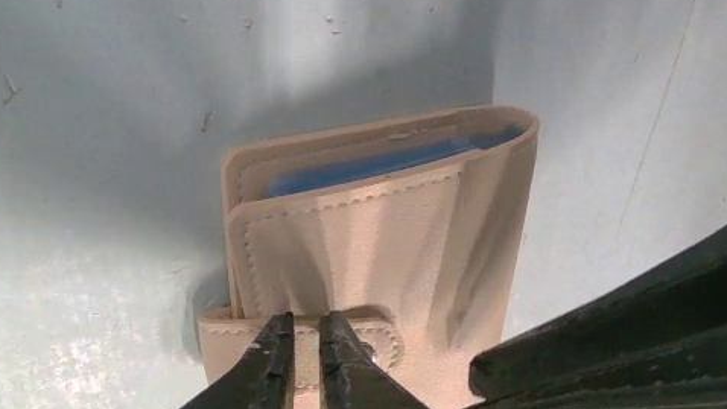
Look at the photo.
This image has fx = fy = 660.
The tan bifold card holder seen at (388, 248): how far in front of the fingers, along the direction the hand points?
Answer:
The remaining forward travel before the fingers are even with the tan bifold card holder seen at (388, 248) is 1.2 cm.
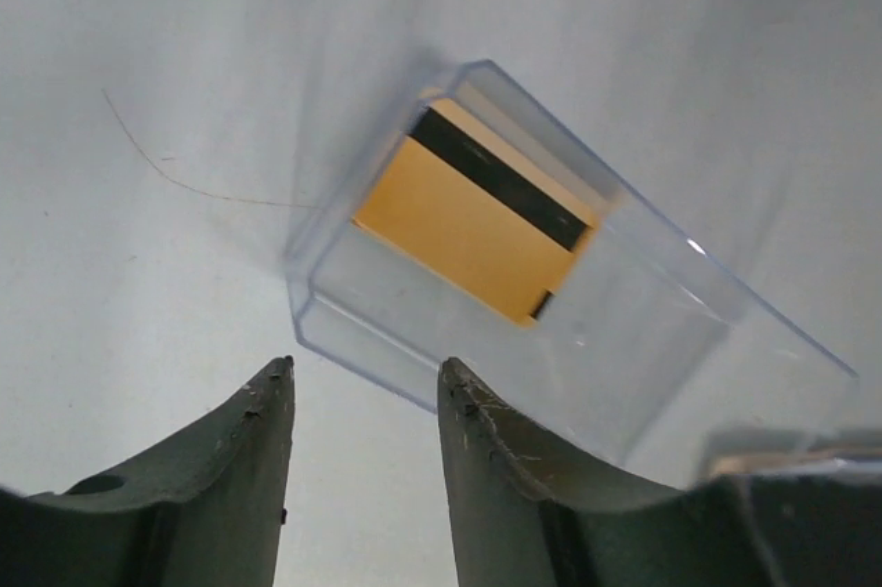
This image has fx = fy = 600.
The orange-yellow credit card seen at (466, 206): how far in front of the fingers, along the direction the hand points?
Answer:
The remaining forward travel before the fingers are even with the orange-yellow credit card seen at (466, 206) is 9.2 cm.
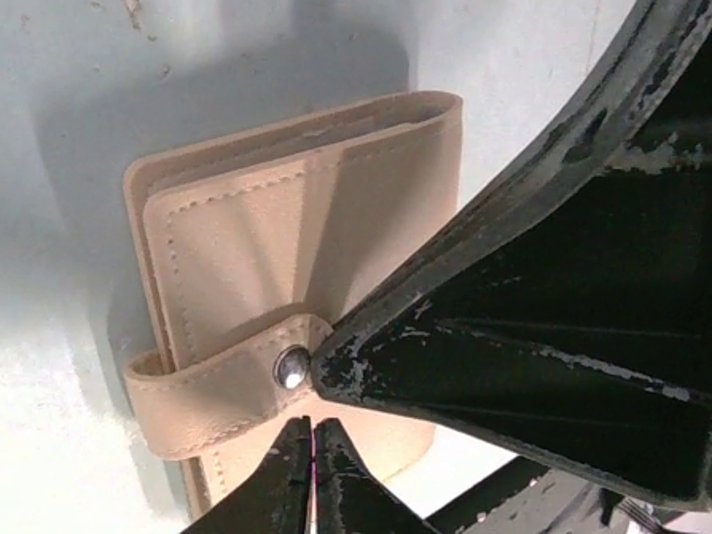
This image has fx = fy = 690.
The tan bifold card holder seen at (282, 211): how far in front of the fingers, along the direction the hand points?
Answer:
The remaining forward travel before the fingers are even with the tan bifold card holder seen at (282, 211) is 2.4 cm.
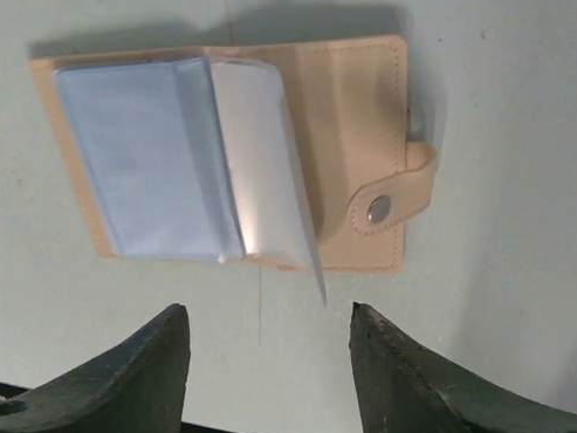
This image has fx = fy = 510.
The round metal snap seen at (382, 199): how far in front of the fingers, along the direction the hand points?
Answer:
The remaining forward travel before the fingers are even with the round metal snap seen at (382, 199) is 5.7 cm.
